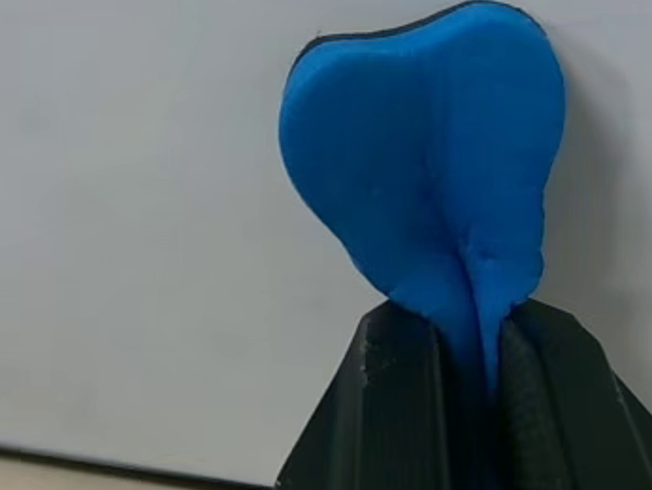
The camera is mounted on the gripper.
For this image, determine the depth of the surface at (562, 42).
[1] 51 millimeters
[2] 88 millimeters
[2]

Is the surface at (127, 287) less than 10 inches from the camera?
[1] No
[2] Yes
[2]

